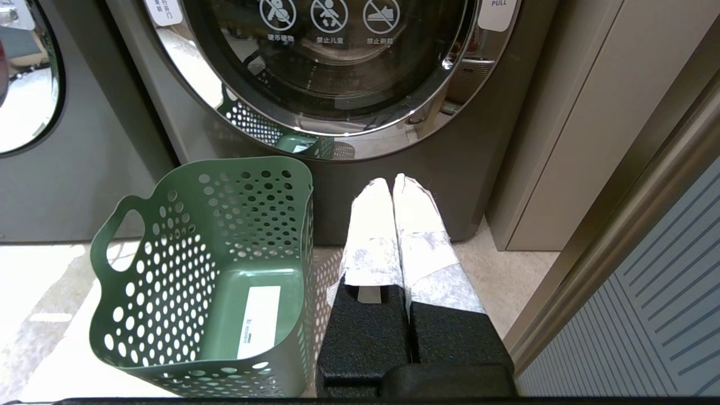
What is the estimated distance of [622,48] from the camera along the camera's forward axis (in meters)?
0.53

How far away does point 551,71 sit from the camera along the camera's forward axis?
2.028 feet

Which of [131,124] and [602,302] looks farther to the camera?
[131,124]

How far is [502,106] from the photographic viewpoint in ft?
2.09

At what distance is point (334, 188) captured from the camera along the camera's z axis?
0.77 metres

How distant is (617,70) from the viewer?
0.56 metres

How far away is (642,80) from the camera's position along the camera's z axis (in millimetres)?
569

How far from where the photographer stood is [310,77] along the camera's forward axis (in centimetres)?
58.7

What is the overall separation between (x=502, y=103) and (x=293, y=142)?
0.37 m

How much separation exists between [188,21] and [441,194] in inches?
21.77

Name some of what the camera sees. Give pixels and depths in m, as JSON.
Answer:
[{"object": "laundry basket", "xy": [168, 315], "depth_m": 0.618}]

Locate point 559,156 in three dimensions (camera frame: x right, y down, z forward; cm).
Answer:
(37.1, -8.3, 68.3)

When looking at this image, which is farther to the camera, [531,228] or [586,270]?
[531,228]

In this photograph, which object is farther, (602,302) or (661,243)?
(602,302)

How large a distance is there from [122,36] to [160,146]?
0.710 feet

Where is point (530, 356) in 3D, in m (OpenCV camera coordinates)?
(0.240, 0.222, 0.515)

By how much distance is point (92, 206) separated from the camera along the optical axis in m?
0.82

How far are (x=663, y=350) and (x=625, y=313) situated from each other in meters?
0.04
